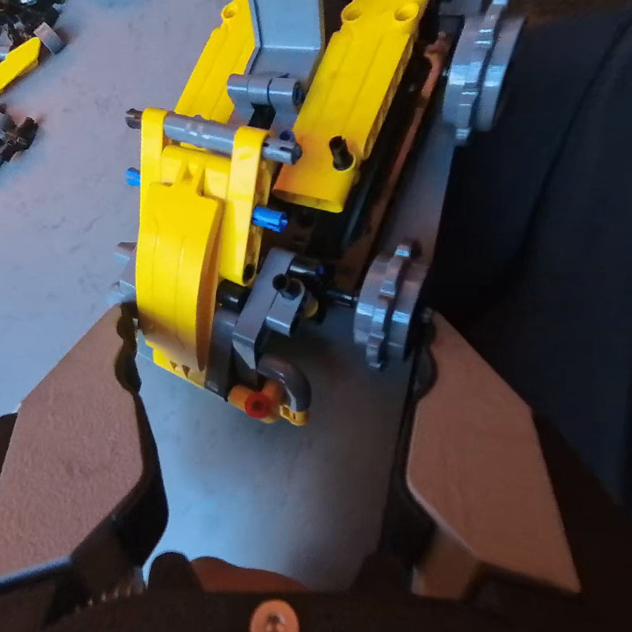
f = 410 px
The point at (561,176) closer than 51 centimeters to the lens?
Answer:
Yes.
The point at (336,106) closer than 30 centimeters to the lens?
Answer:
Yes.
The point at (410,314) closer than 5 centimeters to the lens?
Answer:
No.
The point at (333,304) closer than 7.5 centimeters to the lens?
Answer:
No.
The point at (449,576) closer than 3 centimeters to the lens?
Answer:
No.
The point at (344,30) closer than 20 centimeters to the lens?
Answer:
Yes.
